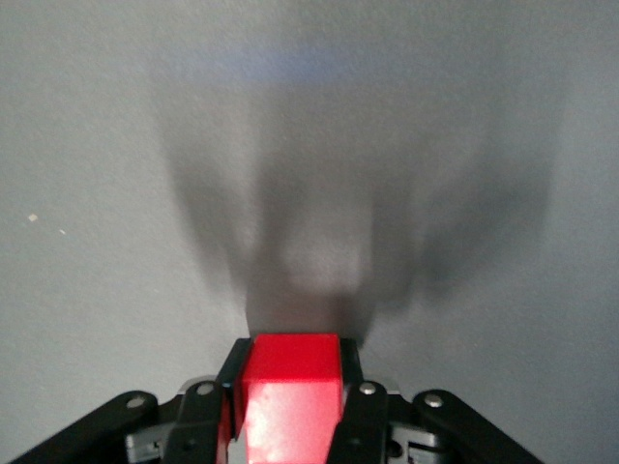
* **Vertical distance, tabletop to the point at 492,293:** 0 cm
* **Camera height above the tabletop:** 14 cm
